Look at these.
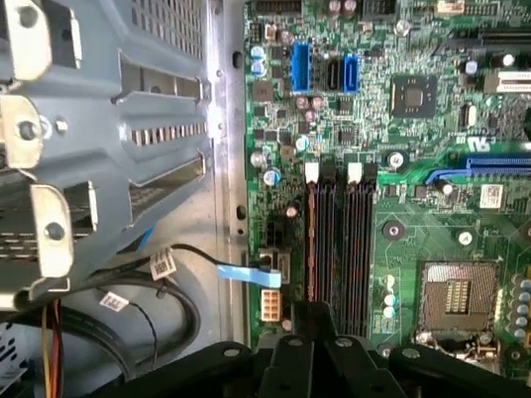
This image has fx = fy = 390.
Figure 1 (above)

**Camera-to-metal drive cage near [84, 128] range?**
Approx. 9 cm.

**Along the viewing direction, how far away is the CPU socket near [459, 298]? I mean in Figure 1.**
Approx. 22 cm.

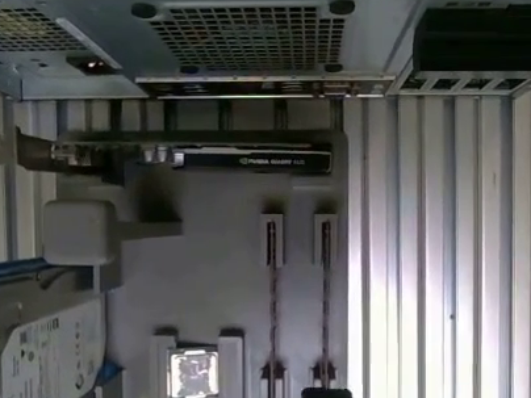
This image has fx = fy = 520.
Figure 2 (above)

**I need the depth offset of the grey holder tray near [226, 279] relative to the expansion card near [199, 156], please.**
Approx. 7 cm.

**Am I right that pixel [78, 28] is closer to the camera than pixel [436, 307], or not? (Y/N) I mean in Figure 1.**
Y.

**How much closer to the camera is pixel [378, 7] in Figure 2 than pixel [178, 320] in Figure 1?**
4 cm.

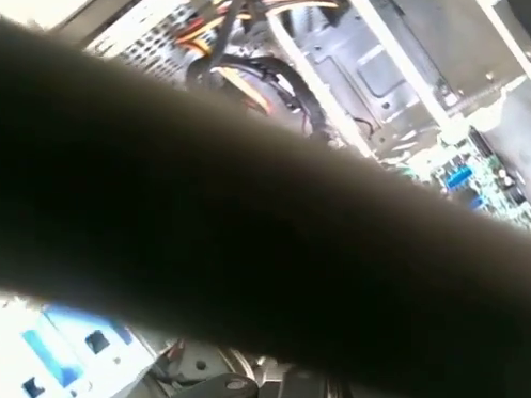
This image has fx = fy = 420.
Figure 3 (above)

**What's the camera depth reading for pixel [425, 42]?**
Approx. 32 cm.

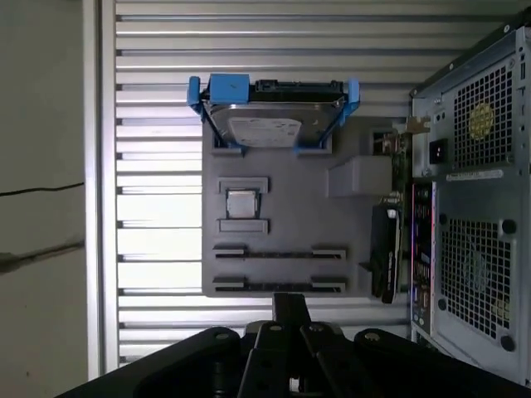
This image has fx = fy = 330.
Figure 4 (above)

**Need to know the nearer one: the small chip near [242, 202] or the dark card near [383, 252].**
The dark card.

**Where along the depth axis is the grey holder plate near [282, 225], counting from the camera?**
Approx. 37 cm.

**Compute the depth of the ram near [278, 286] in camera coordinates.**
Approx. 37 cm.

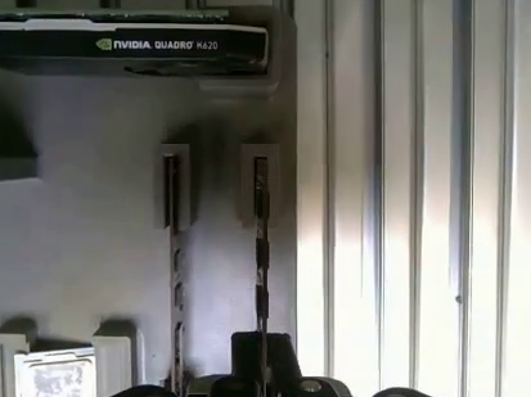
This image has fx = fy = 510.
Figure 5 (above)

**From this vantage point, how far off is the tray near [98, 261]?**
Approx. 23 cm.

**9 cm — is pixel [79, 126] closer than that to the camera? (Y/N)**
N.

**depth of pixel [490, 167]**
Approx. 23 cm.

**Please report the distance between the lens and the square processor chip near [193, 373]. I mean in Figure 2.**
Approx. 35 cm.

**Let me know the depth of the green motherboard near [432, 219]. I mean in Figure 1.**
Approx. 21 cm.

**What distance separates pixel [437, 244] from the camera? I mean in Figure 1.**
Approx. 21 cm.

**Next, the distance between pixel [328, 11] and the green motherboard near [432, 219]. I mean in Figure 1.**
Approx. 12 cm.

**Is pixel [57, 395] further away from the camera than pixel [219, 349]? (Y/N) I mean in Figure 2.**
N.

